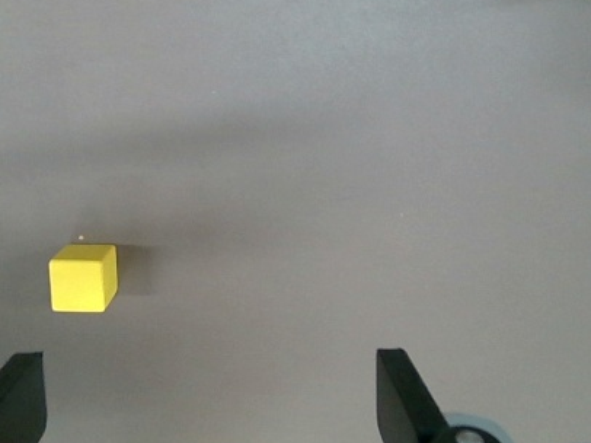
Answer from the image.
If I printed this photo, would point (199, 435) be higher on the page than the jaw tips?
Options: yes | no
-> no
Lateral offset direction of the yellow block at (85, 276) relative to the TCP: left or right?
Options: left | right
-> left
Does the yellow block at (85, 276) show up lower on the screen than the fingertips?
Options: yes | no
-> no
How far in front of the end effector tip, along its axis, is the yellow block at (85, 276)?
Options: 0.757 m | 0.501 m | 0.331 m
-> 0.331 m
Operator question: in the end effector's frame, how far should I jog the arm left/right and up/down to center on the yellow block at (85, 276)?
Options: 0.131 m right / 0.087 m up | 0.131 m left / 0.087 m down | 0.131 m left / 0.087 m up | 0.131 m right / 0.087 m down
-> 0.131 m left / 0.087 m down
